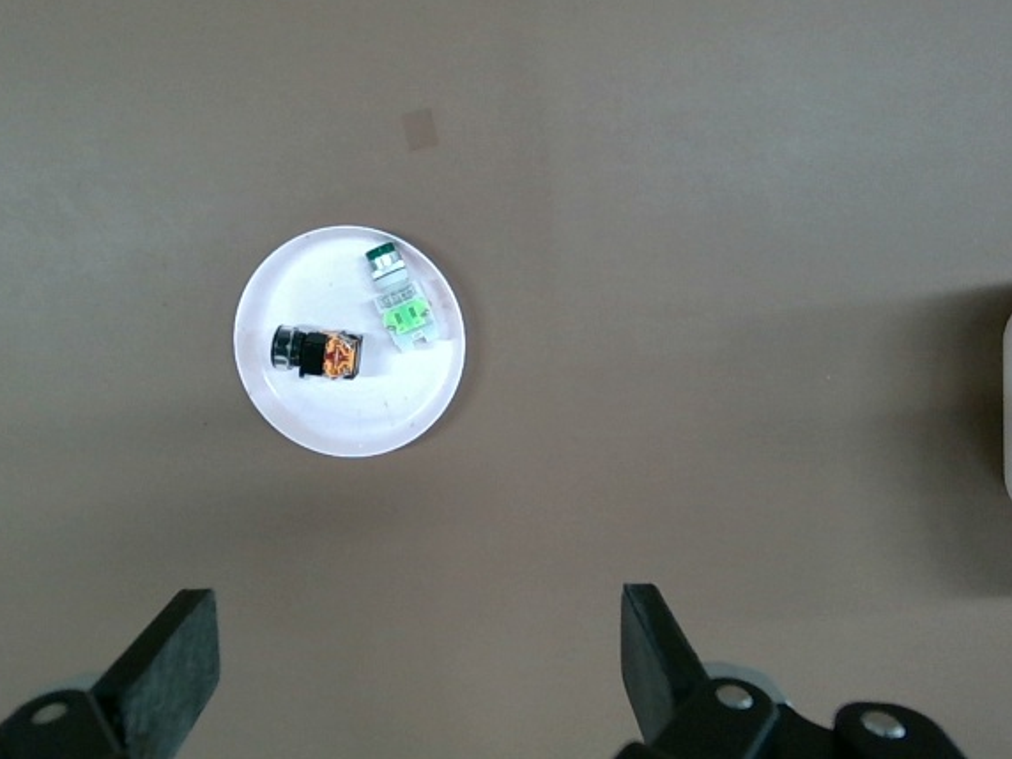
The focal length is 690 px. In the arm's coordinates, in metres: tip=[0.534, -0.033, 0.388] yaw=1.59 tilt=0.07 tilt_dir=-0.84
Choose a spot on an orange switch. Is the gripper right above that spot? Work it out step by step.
Orange switch: at (317, 351)
Where the gripper would land: (482, 352)
Error right in the picture ≈ -0.127 m
Error up in the picture ≈ 0.007 m
Picture right, in the arm's axes = (cos(yaw), sin(yaw)) = (cos(1.59), sin(1.59)) = (-0.019, 1.000)
Picture up, in the arm's axes = (-sin(yaw), cos(yaw)) = (-1.000, -0.019)
Move = error right * picture right + error up * picture up = -0.127 * (-0.019, 1.000) + 0.007 * (-1.000, -0.019) = (-0.005, -0.127) m
Target = tip + move = (0.534, -0.033) + (-0.005, -0.127) = (0.529, -0.160) m
Distance to move = sqrt((-0.005)^2 + (-0.127)^2) = 0.127 m
Lined up (within 0.02 m)? 0.127 >= 0.02, so no
